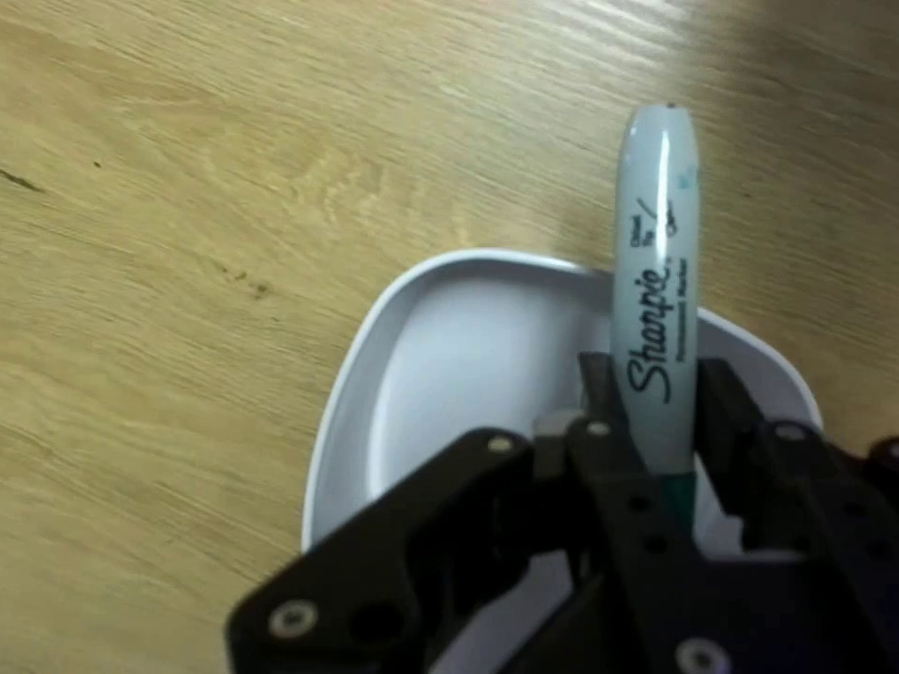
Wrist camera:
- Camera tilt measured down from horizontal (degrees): 73 deg
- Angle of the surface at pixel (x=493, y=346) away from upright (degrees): 87 deg
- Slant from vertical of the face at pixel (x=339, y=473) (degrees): 12 deg
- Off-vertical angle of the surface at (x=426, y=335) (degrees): 41 deg
